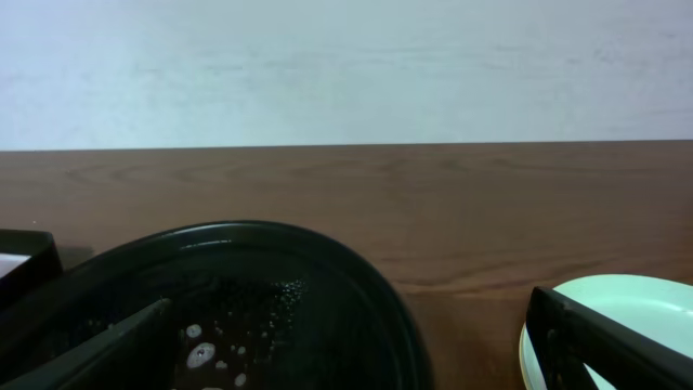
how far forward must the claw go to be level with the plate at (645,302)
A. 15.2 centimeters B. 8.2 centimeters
A
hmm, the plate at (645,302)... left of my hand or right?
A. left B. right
B
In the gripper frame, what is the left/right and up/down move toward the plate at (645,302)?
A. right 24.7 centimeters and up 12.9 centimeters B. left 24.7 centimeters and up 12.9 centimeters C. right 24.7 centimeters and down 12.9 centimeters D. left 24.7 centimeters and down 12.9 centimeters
C
